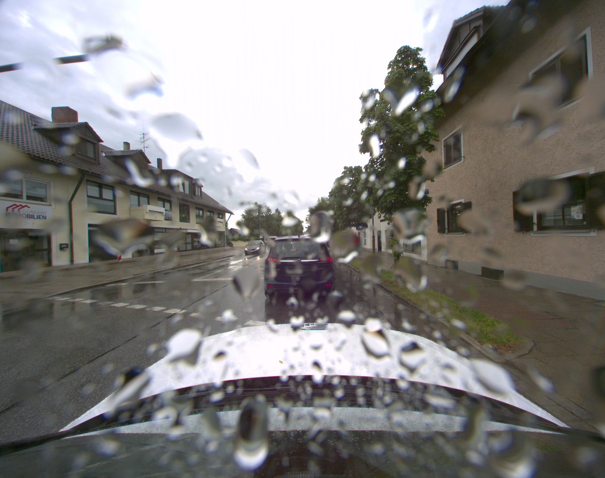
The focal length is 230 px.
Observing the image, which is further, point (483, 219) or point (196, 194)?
point (196, 194)

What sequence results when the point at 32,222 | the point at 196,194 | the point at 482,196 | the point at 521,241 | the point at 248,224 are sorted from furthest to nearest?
1. the point at 248,224
2. the point at 196,194
3. the point at 32,222
4. the point at 482,196
5. the point at 521,241

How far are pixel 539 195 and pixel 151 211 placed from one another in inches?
934

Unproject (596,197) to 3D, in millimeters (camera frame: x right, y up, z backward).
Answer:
(5841, 793, -4562)

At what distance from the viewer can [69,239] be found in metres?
13.9

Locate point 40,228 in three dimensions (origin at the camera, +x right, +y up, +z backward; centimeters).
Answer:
(-1468, 50, -1246)

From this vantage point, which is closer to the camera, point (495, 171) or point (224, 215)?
point (495, 171)

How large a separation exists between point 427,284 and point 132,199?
74.1 feet

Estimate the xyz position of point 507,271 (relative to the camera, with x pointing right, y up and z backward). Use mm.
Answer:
(6142, -1023, -6937)

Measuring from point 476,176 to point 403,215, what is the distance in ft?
12.9

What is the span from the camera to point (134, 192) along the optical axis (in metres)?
19.3

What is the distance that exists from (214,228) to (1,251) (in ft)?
76.3

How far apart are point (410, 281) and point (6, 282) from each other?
627 inches

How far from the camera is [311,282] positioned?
17.1 ft

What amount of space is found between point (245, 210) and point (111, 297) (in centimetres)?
4543

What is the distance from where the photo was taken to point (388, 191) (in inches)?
245

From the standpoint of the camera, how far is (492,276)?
7.57 m

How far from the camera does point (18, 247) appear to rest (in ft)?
44.3

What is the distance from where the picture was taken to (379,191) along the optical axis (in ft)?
23.0

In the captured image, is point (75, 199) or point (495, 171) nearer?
point (495, 171)

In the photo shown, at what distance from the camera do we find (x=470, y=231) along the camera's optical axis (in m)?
8.55

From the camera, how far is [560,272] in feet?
17.8

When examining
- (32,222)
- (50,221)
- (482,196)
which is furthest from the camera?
(50,221)
